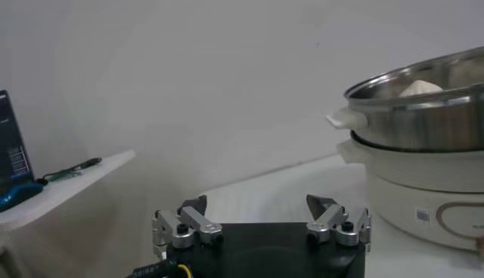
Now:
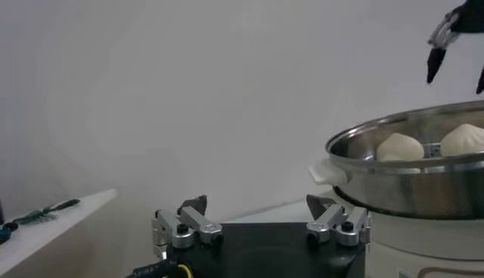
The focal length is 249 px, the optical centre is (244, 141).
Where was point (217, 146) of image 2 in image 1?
[231, 106]
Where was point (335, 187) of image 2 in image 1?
[352, 132]
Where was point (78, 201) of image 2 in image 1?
[100, 160]
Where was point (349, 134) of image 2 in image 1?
[369, 84]
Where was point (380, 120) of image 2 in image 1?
[403, 69]
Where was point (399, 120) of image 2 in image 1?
[423, 69]
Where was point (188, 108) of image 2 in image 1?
[202, 68]
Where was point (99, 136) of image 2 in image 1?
[115, 99]
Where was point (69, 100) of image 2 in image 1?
[83, 63]
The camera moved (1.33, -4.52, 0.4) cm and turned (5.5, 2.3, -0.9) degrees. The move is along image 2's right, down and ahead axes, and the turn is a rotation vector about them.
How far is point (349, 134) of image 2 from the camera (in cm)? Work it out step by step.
Match in image 1: (369, 84)
Lens distortion: small
Without the rotation = (369, 84) rotated by (-5.5, -2.3, 0.9) degrees = (355, 111)
Disparity in y = 111 - 134 = -23 px
Pixels from centre = 111 - 141 = -30 px
Depth = (focal length × move down - pixels from centre × move ahead) / disparity = (249 × (-4.52) - (-30) × 0.4) / (-23) = (-1125.48 - (-12)) / (-23) = -1113.48 / (-23) = 48.4 cm
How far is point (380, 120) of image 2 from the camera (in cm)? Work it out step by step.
Match in image 1: (403, 69)
Lens distortion: small
Without the rotation = (403, 69) rotated by (-5.5, -2.3, 0.9) degrees = (387, 98)
Disparity in y = 98 - 120 = -22 px
Pixels from centre = 98 - 141 = -43 px
Depth = (focal length × move down - pixels from centre × move ahead) / disparity = (249 × (-4.52) - (-43) × 0.4) / (-22) = (-1125.48 - (-17.2)) / (-22) = -1108.28 / (-22) = 50.4 cm
